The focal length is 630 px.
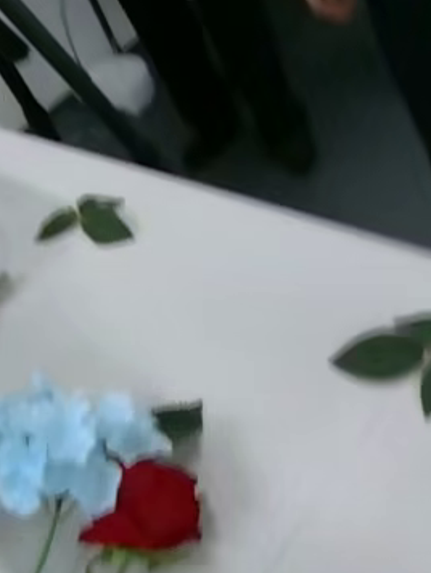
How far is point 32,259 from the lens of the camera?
747mm

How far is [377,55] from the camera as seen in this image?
7.024 ft

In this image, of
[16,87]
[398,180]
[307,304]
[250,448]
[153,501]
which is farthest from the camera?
[398,180]

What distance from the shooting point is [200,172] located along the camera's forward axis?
6.678ft

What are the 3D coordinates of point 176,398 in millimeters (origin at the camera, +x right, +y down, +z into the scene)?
(-33, 97, 539)

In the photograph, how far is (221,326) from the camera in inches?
22.68

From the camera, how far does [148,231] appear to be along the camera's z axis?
70.5cm

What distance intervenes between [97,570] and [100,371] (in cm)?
18.9

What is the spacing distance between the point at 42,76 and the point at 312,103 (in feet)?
3.737

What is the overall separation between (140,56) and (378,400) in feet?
7.971

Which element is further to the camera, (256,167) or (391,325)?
(256,167)

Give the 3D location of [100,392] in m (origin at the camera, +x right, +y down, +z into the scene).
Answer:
(-0.103, 0.096, 0.573)

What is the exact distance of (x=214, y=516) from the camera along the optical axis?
0.451 metres

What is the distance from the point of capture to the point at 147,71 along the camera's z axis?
2.442m

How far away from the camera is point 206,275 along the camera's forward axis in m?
0.629

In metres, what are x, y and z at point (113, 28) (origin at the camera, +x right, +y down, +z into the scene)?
(-0.398, -1.018, 2.681)

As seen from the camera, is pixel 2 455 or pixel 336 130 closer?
pixel 2 455

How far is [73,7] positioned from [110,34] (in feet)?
0.596

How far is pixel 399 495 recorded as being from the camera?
41.3 centimetres

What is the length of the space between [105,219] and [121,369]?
0.209 meters

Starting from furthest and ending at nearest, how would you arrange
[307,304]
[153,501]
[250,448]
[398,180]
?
1. [398,180]
2. [307,304]
3. [250,448]
4. [153,501]

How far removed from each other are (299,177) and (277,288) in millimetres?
1333
